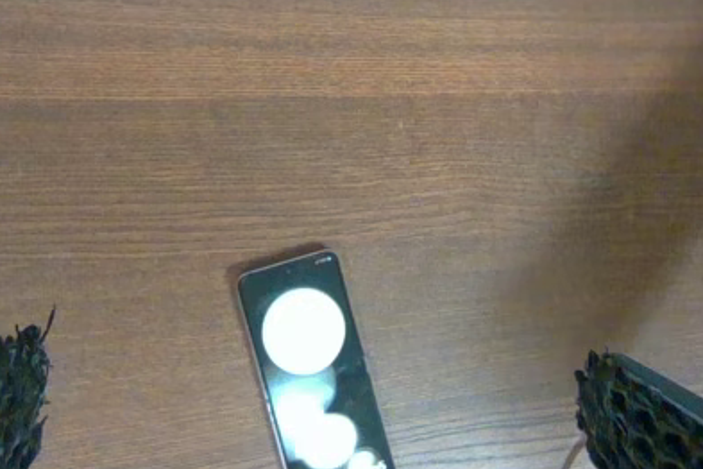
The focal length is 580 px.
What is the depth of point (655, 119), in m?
0.488
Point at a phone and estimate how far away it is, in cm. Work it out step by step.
Location: (294, 292)
Edge pixels: (265, 393), (365, 366)
Size in the image = √((365 − 265)² + (393 − 366)²) = 104 px
Real size ≈ 7.0 cm
Distance from the camera = focal length × real size / size in the image = 580 × 7.0 / 104 = 39.0 cm
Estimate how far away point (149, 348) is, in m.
0.369
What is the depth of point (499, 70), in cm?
45.6
